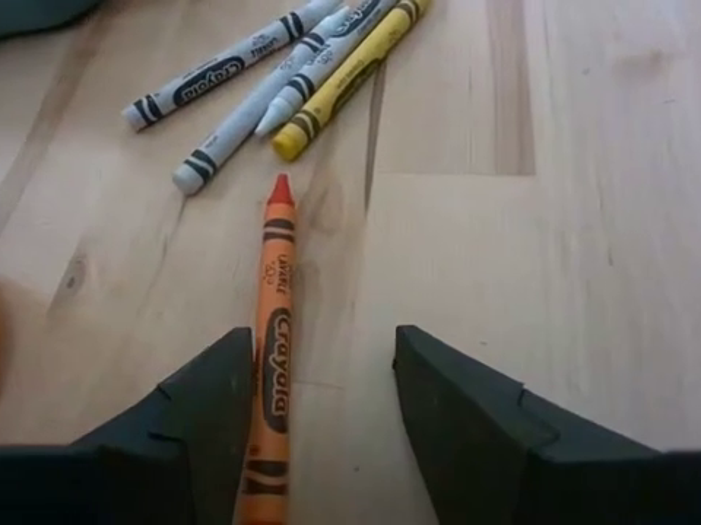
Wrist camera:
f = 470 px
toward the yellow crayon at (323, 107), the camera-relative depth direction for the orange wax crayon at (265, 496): farther
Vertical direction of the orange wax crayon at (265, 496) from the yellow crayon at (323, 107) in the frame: down
